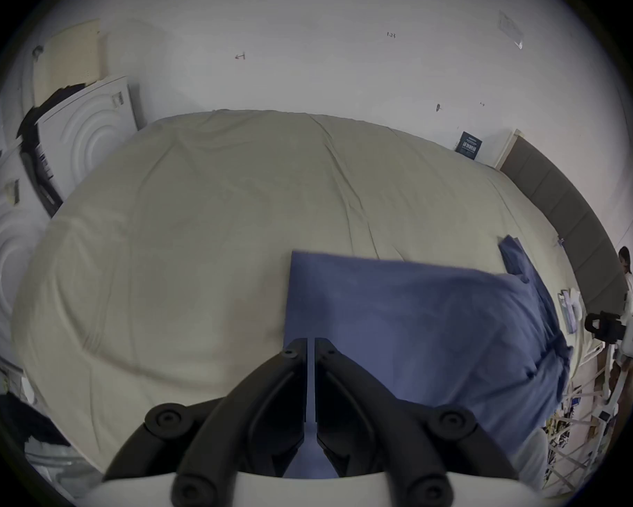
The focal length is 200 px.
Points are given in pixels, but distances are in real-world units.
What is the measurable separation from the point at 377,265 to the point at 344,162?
278 mm

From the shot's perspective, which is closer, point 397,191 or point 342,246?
point 342,246

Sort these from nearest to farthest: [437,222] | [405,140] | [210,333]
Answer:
1. [210,333]
2. [437,222]
3. [405,140]

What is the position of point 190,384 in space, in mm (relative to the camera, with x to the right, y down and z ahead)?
(-123, 129, 140)

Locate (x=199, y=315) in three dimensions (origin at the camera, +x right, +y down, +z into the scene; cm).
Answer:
(-12.7, 6.7, 18.5)

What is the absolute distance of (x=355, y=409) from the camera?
53 mm

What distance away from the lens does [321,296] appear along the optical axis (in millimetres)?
219

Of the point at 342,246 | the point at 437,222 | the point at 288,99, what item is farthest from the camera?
the point at 288,99

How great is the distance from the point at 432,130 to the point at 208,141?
41.48 inches

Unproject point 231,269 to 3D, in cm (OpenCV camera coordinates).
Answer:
(-10.3, 2.0, 22.3)

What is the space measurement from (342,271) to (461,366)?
204mm

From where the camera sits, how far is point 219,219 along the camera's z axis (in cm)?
26.8

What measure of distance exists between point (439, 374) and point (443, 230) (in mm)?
262

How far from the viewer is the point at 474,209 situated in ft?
1.363

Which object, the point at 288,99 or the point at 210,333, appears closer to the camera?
the point at 210,333

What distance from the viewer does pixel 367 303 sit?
21.8cm

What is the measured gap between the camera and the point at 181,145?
1.345 ft

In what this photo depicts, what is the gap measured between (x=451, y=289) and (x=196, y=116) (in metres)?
0.991

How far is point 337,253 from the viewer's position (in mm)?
259

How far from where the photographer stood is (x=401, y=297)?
0.227 metres

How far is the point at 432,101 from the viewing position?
27.15 inches

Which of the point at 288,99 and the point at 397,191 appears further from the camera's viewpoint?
the point at 288,99

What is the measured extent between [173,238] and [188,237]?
26 mm
